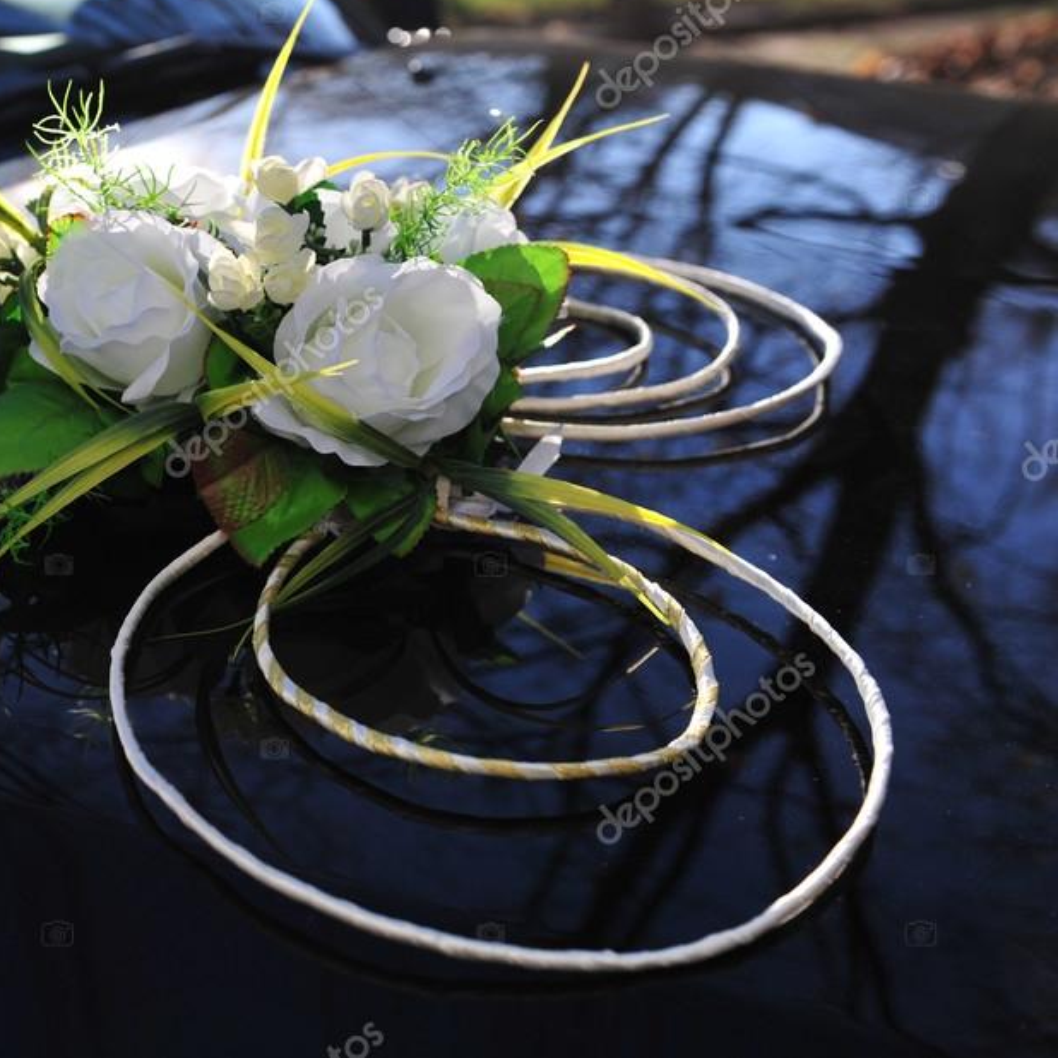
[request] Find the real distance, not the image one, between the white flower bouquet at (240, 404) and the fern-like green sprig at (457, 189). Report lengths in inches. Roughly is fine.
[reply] 5 in
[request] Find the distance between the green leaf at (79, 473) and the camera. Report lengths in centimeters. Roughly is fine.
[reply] 96 cm
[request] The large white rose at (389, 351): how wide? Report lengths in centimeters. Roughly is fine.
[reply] 9 cm
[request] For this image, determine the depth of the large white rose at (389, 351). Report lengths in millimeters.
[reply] 916 mm
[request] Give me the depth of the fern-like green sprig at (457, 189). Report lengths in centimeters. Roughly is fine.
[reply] 101 cm
